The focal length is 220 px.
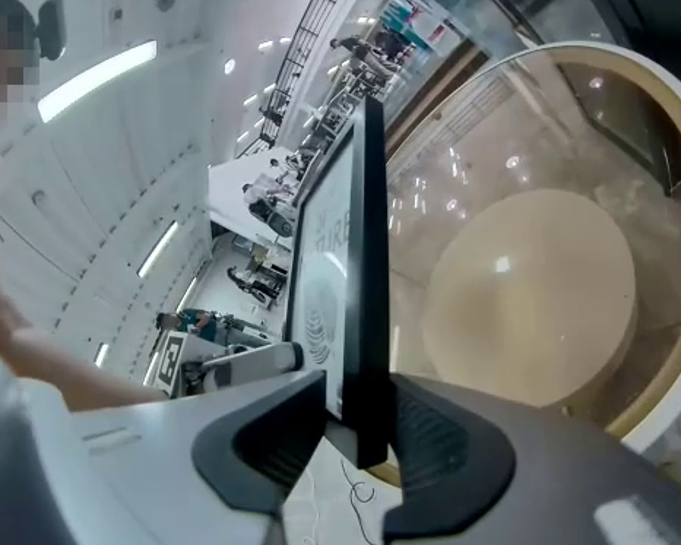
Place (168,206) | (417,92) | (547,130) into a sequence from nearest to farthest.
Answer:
(547,130) → (417,92) → (168,206)

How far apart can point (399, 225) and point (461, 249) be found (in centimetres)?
90.0

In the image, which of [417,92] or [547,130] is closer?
[547,130]

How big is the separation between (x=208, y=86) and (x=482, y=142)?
3.594 meters

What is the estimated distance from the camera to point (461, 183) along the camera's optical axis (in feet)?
3.064

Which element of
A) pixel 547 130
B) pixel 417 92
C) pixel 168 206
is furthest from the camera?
pixel 168 206

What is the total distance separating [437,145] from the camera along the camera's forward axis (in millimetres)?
1277

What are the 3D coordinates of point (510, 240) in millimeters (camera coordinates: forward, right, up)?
(394, 365, 68)

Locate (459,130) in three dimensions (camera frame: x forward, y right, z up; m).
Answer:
(1.092, 0.717, 0.871)

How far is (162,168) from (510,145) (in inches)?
165.45

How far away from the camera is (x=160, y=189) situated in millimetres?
2963

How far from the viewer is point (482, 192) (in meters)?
0.783

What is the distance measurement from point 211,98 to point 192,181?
6.036 ft

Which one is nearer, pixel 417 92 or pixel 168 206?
pixel 417 92

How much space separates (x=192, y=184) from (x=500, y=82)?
5.065 metres

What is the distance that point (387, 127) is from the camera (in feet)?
7.005

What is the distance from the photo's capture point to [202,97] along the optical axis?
96.38 inches

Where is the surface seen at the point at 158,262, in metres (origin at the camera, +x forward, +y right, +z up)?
(4.070, -3.908, 0.188)

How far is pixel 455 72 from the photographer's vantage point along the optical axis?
4.274ft

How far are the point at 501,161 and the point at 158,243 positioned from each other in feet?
14.996

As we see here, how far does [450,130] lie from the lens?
1185 mm

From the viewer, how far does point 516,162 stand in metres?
0.646
